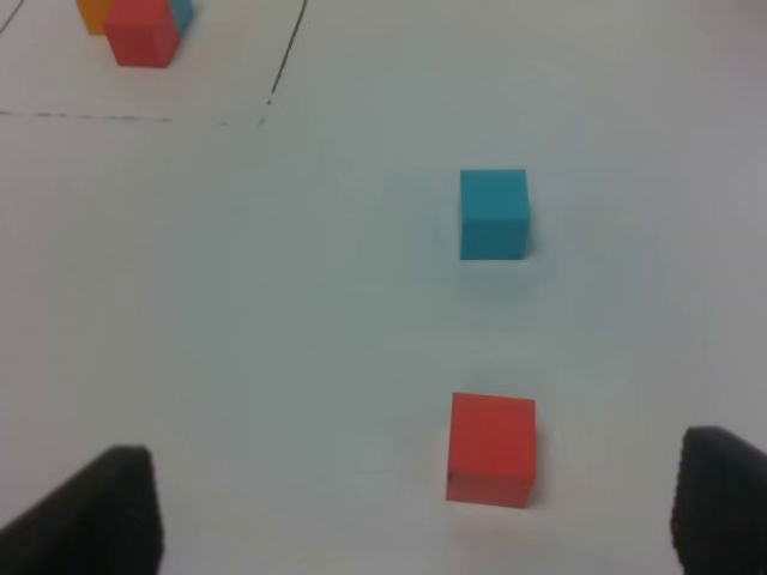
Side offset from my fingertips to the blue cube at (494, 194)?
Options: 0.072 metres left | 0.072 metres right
0.072 metres right

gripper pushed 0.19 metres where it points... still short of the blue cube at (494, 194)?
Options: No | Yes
Yes

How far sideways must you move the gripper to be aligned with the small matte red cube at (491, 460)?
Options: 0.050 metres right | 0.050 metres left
0.050 metres right

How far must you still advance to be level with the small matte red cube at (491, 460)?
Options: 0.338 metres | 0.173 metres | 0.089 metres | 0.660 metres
0.173 metres

